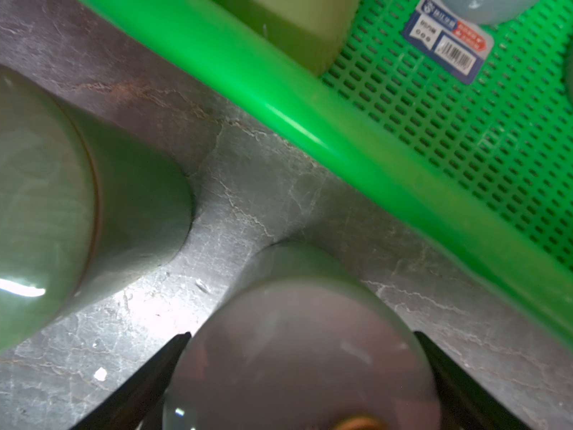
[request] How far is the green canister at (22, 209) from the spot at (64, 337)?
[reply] approx. 5.2 in
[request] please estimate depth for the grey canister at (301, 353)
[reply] approx. 2.5 in
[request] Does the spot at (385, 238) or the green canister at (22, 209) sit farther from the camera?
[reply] the spot at (385, 238)
